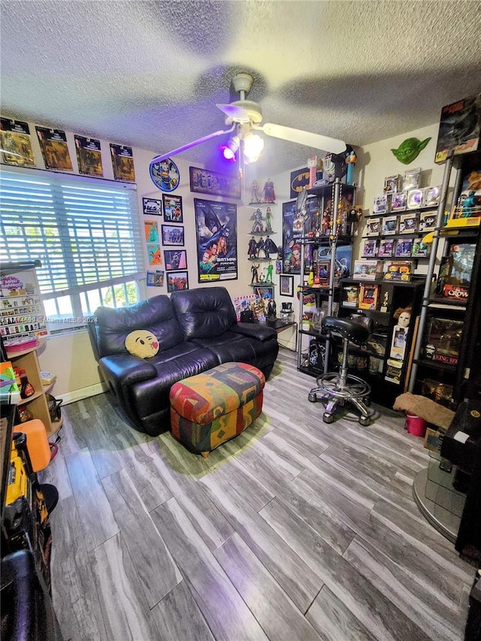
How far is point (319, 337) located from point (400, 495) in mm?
1554

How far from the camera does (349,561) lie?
1176 millimetres

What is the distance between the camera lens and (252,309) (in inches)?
147

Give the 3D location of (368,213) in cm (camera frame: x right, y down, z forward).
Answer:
(133, -111, 256)

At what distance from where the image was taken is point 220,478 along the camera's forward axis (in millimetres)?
1618

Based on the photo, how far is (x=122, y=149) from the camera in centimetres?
249

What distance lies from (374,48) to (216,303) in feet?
8.05

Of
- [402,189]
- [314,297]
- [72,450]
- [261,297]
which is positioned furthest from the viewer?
[261,297]

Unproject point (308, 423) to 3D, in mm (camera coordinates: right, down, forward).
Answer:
(588, 889, 2131)

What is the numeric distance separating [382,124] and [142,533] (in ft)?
11.0

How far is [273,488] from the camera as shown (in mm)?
1549

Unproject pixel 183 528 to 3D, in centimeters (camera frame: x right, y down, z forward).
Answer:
(-30, 112, 133)

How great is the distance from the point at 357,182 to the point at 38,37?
2.62 m

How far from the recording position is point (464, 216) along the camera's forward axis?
5.76 ft

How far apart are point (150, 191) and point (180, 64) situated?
1.48 m

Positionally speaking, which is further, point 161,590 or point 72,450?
point 72,450

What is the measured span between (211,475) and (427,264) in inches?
98.1

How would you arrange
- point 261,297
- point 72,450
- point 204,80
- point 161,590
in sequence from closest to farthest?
1. point 161,590
2. point 204,80
3. point 72,450
4. point 261,297

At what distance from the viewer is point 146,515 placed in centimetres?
139

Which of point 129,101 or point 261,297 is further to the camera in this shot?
point 261,297

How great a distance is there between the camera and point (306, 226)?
9.05ft

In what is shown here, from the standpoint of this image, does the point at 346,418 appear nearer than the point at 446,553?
No

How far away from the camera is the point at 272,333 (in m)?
2.83
